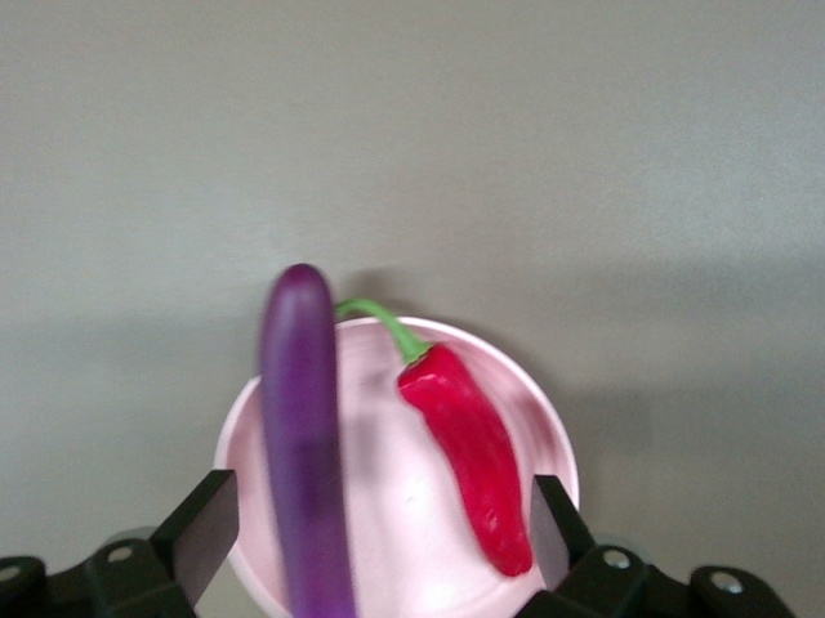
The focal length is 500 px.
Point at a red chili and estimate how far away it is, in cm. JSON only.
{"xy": [471, 452], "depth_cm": 24.7}
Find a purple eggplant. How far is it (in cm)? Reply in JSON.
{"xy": [306, 438], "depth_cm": 23.2}
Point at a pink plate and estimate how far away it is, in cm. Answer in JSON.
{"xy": [398, 515], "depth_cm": 29.3}
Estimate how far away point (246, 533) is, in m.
0.285
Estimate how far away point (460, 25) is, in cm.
26.8
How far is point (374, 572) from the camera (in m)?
0.296
